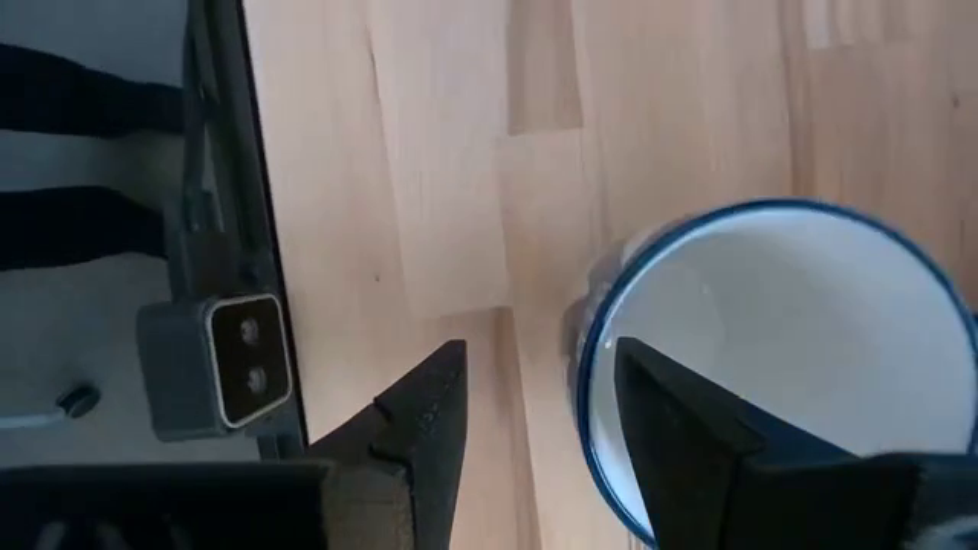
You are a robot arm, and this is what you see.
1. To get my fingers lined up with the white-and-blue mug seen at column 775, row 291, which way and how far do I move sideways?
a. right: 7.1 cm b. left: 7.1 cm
a
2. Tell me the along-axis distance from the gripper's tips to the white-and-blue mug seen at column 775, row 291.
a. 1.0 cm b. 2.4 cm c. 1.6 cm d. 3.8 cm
d
